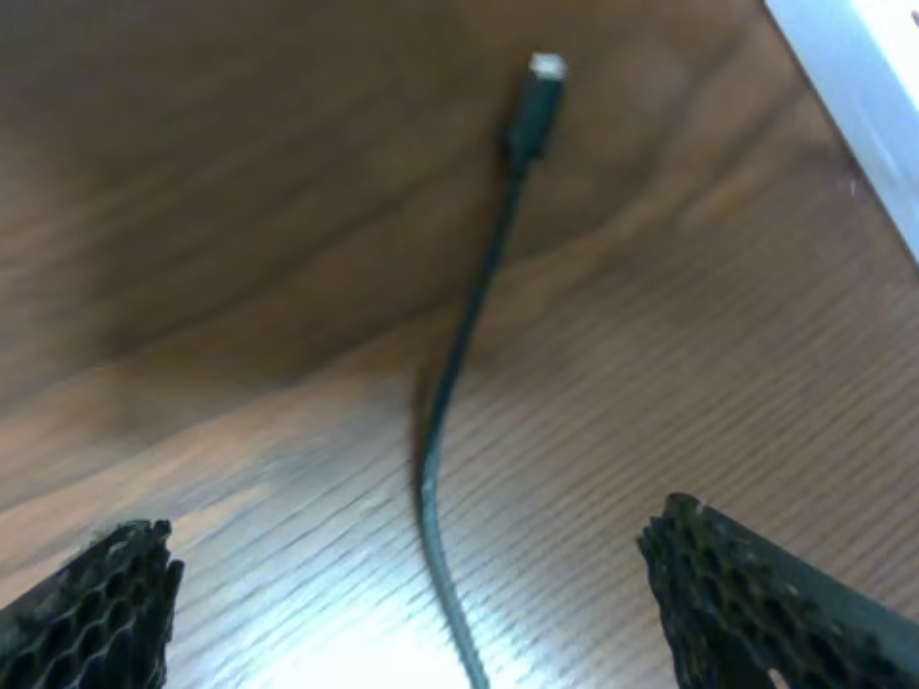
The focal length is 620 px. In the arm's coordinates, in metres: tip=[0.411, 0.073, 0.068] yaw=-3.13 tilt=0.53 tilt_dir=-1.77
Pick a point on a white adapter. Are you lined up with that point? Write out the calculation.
White adapter: at (904, 60)
Where the gripper would land: (357, 494)
Gap right in the image ≈ 0.149 m
Gap up in the image ≈ 0.121 m
Image right, in the arm's axes = (cos(yaw), sin(yaw)) = (cos(-3.13), sin(-3.13)) = (-1.000, -0.012)
Image up, in the arm's axes = (-sin(yaw), cos(yaw)) = (0.012, -1.000)
Move = gap right · image right + gap up · image up = 0.149 · (-1.000, -0.012) + 0.121 · (0.012, -1.000) = (-0.148, -0.123) m
Goal = tip + move = (0.411, 0.073) + (-0.148, -0.123) = (0.263, -0.050) m
Length of the move = √((-0.148)² + (-0.123)²) = 0.192 m
Lined up (within 0.02 m)? 0.192 ≥ 0.02, so no
